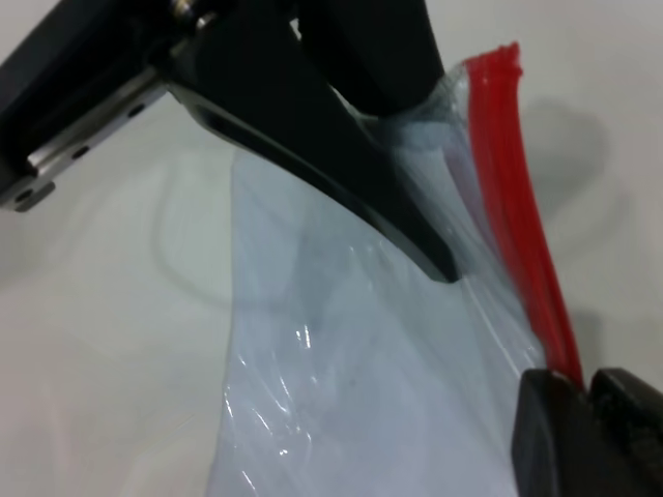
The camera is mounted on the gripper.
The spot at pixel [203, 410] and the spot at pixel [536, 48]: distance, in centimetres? 22.8 cm
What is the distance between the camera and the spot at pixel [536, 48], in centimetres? 28.6 cm
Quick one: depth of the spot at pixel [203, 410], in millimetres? 304 mm
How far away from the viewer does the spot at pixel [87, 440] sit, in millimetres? 316 mm
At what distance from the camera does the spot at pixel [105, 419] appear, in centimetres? 31.5 cm
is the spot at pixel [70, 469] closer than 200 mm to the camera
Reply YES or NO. NO
